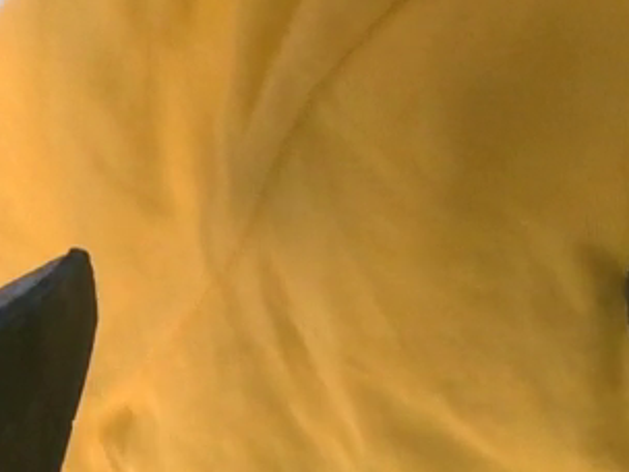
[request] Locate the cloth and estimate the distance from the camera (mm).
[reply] <584, 21>, 133 mm
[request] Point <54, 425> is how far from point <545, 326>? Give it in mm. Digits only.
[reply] 81
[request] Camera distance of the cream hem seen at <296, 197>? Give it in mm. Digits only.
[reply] not in frame
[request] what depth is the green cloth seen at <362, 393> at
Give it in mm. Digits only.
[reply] green cloth not found
